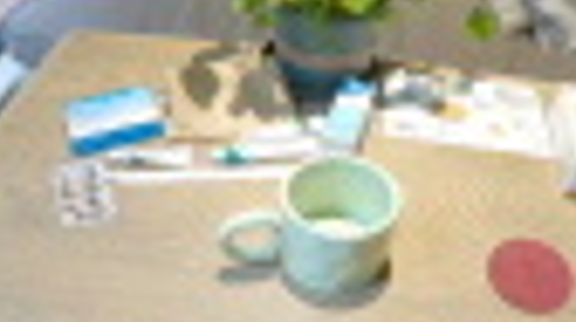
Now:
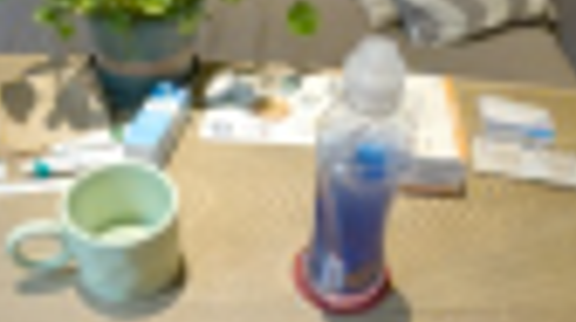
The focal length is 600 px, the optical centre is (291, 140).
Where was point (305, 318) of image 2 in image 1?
[502, 315]
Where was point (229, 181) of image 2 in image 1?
[418, 179]
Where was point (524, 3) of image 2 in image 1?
out of view
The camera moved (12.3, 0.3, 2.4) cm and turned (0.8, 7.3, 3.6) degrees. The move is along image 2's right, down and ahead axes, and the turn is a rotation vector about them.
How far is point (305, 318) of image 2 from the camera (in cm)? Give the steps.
In image 1: (502, 315)
Lens distortion: too large to triangulate
Estimated depth ~ 49.9 cm
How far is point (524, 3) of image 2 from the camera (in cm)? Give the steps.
In image 1: out of view, so can't triangulate
Estimated depth ~ 140.9 cm
